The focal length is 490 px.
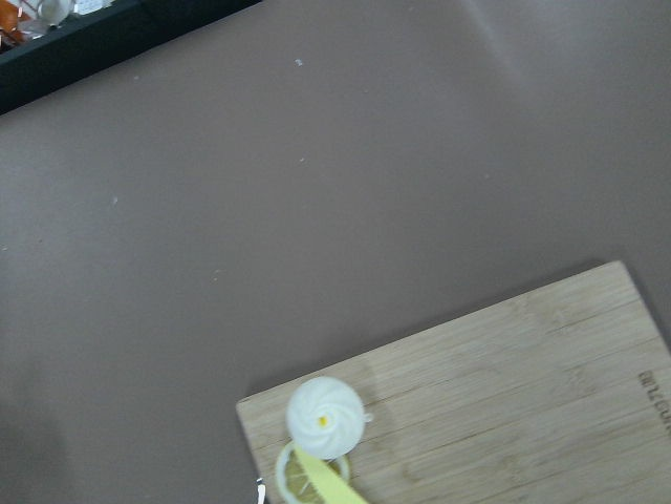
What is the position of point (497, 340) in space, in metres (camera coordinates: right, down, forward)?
(0.115, 0.061, 0.349)

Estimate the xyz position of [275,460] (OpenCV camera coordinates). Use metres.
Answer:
(-0.043, 0.146, 0.346)

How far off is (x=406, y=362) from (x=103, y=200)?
326 mm

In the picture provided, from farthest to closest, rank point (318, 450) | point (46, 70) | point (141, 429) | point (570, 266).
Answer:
point (46, 70) → point (141, 429) → point (570, 266) → point (318, 450)

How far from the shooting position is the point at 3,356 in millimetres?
456

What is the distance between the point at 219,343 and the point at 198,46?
289mm

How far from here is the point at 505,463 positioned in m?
0.331

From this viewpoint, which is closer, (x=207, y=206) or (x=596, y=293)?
(x=596, y=293)

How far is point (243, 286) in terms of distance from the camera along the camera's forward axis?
17.24 inches

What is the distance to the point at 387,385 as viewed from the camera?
350 mm

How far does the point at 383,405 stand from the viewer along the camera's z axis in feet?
1.139

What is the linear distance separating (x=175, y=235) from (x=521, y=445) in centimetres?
33.4

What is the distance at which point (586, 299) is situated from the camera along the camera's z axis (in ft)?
1.141

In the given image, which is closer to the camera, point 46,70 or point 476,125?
point 476,125

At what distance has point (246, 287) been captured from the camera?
0.438 m

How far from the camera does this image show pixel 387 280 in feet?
1.390

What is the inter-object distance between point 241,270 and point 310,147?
129 millimetres

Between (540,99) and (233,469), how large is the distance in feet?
1.360

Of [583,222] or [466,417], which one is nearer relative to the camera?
[466,417]

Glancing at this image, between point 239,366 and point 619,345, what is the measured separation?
297 millimetres

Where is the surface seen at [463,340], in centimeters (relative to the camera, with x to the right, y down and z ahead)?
(9.2, 6.2, 35.2)

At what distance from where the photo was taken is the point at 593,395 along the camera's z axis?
1.091ft

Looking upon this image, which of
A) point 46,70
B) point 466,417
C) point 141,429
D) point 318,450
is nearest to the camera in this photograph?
point 318,450
